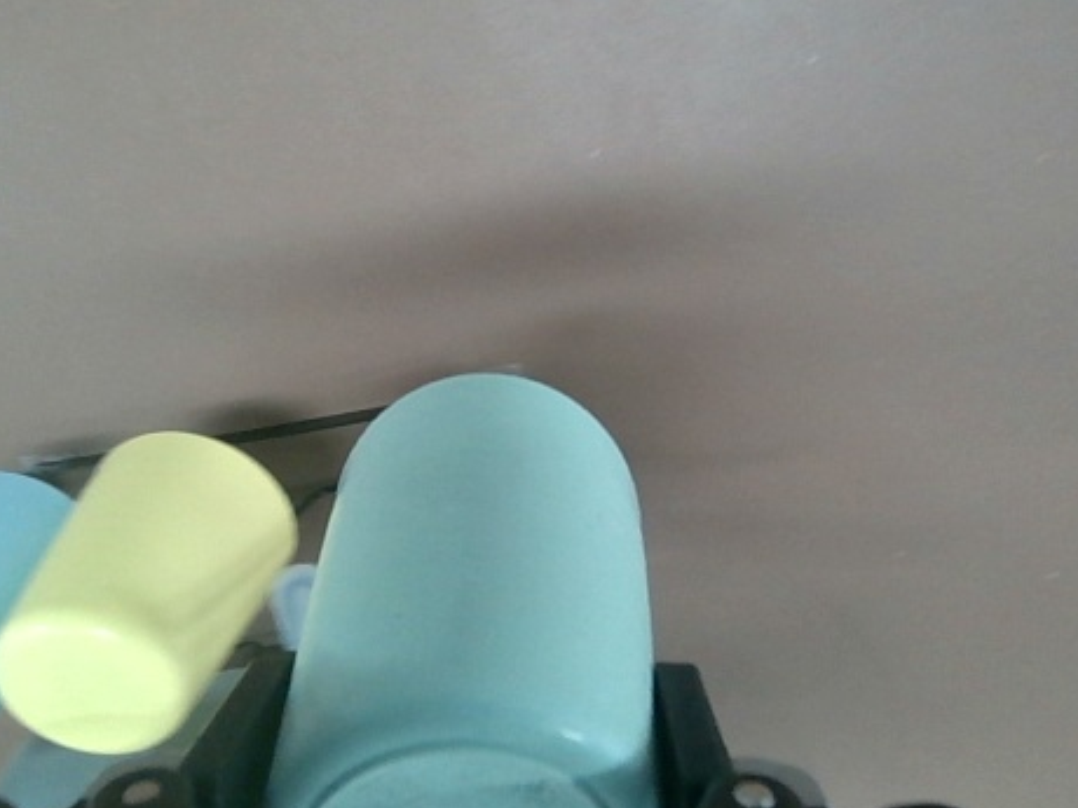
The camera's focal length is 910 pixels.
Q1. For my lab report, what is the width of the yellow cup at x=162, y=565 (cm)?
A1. 6.5

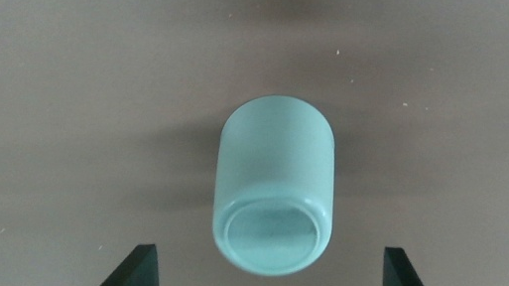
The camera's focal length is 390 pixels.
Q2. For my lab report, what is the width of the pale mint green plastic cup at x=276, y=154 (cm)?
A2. 6.0

